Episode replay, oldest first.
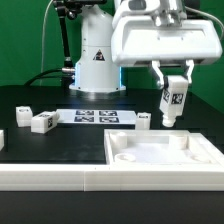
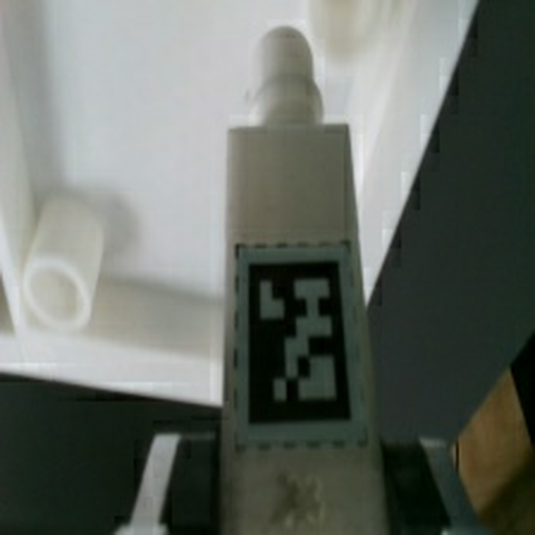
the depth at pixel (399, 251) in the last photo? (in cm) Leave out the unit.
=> 24.6
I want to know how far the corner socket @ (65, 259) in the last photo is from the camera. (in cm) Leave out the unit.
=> 19.3
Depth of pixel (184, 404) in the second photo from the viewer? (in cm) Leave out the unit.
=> 32.1
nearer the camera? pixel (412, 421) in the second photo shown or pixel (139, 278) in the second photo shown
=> pixel (139, 278) in the second photo shown
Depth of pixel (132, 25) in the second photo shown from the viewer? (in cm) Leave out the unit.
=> 16.4
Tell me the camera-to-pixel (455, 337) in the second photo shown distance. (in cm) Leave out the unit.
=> 29.3
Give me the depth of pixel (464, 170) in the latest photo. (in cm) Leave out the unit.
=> 21.6
